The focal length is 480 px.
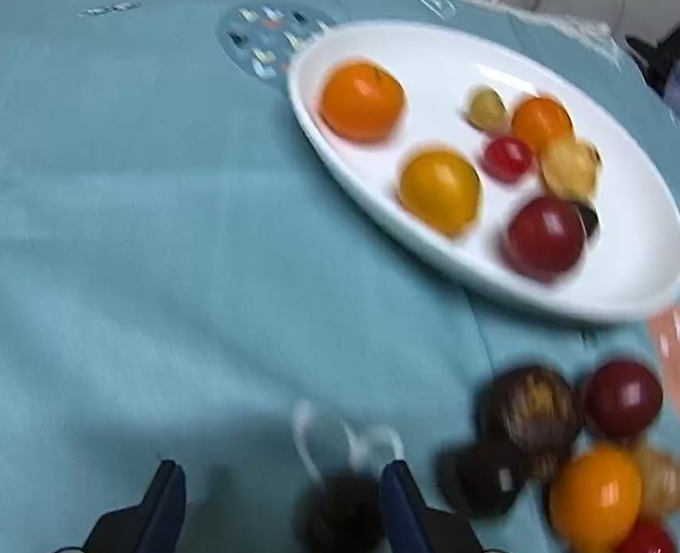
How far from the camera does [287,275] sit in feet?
0.639

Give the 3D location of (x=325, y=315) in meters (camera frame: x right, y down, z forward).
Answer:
(-0.005, 0.015, 0.188)

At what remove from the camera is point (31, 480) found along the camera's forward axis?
0.402 feet

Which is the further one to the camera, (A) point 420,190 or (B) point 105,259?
(A) point 420,190

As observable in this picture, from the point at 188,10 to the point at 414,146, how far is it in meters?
0.214

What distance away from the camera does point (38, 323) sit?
15.6 centimetres

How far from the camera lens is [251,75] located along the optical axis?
28.3 centimetres

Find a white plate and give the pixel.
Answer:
[627, 296]

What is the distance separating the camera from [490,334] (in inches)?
7.90

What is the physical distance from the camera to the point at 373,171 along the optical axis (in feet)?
0.795

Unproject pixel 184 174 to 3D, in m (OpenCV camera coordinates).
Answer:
(-0.072, -0.050, 0.217)

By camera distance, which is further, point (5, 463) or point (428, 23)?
point (428, 23)

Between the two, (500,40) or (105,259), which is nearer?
(105,259)

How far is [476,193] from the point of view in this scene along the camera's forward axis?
0.207 meters

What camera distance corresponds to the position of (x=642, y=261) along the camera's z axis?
0.246 meters

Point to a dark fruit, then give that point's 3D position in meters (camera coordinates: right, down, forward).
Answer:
(340, 516), at (0.002, 0.069, 0.127)

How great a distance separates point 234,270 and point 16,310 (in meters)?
0.090

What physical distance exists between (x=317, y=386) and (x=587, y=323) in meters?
0.144

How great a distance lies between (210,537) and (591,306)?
17.1 cm
